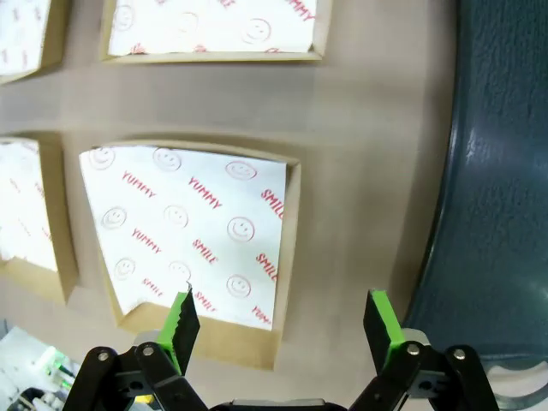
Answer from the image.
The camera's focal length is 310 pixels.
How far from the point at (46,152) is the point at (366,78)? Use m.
roughly 0.229 m
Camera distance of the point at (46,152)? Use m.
roughly 0.189 m
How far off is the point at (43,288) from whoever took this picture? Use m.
roughly 0.237 m
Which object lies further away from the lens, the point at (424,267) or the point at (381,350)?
the point at (424,267)
